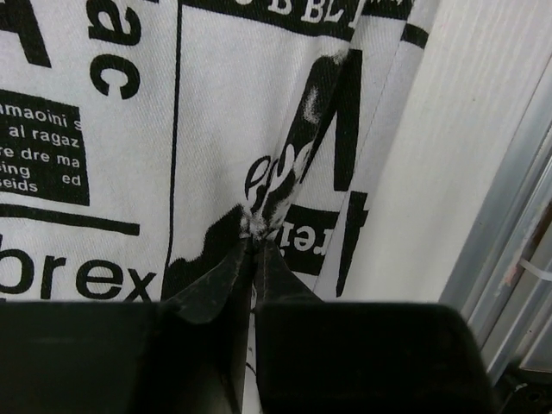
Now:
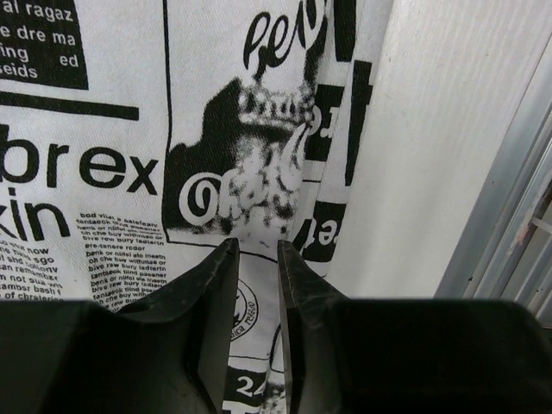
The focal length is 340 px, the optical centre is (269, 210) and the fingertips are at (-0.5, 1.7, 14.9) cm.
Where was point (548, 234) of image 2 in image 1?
[536, 277]
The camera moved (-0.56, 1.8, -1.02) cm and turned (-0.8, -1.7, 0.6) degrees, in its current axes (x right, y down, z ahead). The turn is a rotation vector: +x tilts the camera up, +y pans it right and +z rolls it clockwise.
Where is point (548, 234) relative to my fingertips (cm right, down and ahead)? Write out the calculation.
Match in image 1: (536, 277)
Lens distortion: small
With the camera's turn undone = (536, 277) rotated by (0.8, 1.7, -0.6) degrees = (553, 271)
Shift in y = 271 - 234 = 37 px
Pixels from centre = 271 - 210 = 61 px
Depth = (focal length * move down - pixels from centre * move ahead) / shift = (340 * 1.8 - 61 * (-1.02)) / 37 = (612 - (-62.22)) / 37 = 674.22 / 37 = 18.2 cm
Right of the camera: about 15.1 cm
Down from the camera: about 1.3 cm
From the fingertips = (right, down, depth) - fingertips = (15.1, 1.3, 18.2) - (-0.5, 1.7, 14.9) = (15.6, -0.4, 3.3) cm
Is that point where the fingertips would close? no
